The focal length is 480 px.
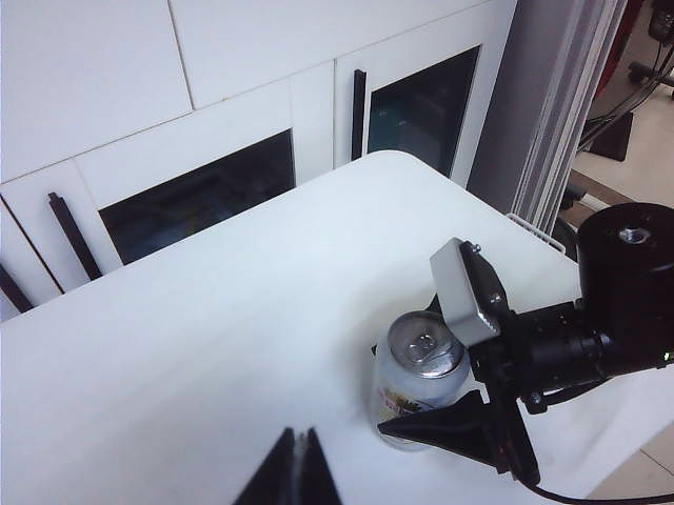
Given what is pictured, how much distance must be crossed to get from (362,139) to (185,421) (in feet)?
1.561

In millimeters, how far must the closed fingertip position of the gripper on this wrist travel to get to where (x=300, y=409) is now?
341

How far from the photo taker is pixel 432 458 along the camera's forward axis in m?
0.393

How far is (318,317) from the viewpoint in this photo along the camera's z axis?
1.597 feet

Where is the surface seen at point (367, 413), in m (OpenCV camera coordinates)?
(0.018, 0.140, 0.418)

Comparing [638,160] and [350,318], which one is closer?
[350,318]

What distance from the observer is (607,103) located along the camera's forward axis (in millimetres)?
2353

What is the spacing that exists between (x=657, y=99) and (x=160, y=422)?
9.536ft

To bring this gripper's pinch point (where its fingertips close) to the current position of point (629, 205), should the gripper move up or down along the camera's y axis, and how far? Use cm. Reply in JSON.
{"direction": "up", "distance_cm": 6.8}

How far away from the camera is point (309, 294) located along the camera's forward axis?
50.7cm

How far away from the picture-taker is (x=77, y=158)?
0.469m

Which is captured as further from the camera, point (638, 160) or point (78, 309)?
point (638, 160)

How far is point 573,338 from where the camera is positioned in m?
0.316

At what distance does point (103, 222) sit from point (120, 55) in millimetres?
184

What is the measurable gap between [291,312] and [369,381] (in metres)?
0.108

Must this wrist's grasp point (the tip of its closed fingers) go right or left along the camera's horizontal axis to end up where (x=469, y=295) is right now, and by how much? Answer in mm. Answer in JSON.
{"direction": "right", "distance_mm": 84}

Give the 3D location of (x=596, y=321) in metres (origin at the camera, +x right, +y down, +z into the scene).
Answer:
(0.161, 0.044, 0.309)

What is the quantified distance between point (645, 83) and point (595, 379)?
271.8cm

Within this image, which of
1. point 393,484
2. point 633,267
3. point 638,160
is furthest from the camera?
point 638,160

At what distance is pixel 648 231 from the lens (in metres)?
0.281

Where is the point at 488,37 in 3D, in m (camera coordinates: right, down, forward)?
(0.240, -0.366, 0.811)

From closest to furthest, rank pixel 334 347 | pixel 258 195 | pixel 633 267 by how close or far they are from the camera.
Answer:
pixel 633 267, pixel 334 347, pixel 258 195

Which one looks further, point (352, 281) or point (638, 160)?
point (638, 160)

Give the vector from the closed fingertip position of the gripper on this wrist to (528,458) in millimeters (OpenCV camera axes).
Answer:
(121, 88, 201)

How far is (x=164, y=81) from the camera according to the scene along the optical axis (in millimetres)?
483

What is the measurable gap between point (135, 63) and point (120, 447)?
0.344 metres

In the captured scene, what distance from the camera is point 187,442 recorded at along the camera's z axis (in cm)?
39.8
